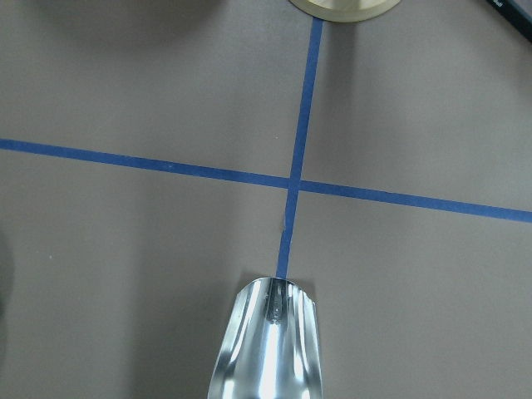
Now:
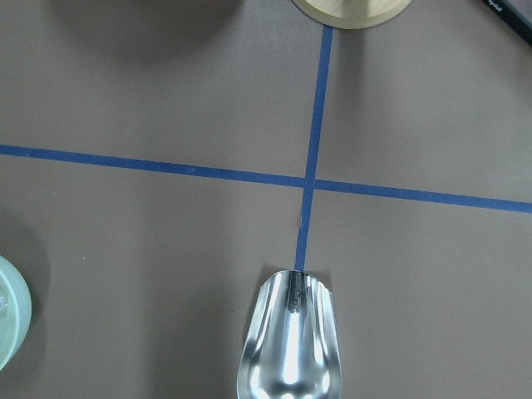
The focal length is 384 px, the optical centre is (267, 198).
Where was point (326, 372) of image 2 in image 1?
[306, 390]
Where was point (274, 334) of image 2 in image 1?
[251, 346]
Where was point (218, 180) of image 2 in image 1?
[196, 178]
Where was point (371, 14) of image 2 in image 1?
[363, 6]
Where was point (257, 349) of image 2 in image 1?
[231, 362]
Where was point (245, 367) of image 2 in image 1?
[218, 381]
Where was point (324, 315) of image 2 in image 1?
[306, 327]
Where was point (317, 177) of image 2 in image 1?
[302, 178]
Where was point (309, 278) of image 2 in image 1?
[291, 286]
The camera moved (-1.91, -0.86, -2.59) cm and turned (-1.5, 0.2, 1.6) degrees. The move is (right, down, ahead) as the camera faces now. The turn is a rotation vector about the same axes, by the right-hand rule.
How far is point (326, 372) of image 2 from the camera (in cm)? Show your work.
Match in image 1: (306, 390)
Lens distortion: small
Corrected for the turn = (306, 390) rotated by (1.5, -0.2, -1.6) degrees = (309, 376)
Disparity in x = 309 − 326 = -17 px
Pixels from centre = 309 − 267 = 42 px
Depth = (focal length × move right − pixels from centre × move ahead) / disparity = (384 × (-1.91) − 42 × (-2.59)) / (-17) = (-733.44 − (-108.78)) / (-17) = -624.66 / (-17) = 36.7 cm
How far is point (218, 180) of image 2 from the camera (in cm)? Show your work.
Match in image 1: (196, 178)
Lens distortion: small
Corrected for the turn = (196, 178) rotated by (1.5, -0.2, -1.6) degrees = (194, 170)
Disparity in x = 194 − 218 = -24 px
Pixels from centre = 194 − 267 = -73 px
Depth = (focal length × move right − pixels from centre × move ahead) / disparity = (384 × (-1.91) − (-73) × (-2.59)) / (-24) = (-733.44 − 189.07) / (-24) = -922.51 / (-24) = 38.4 cm
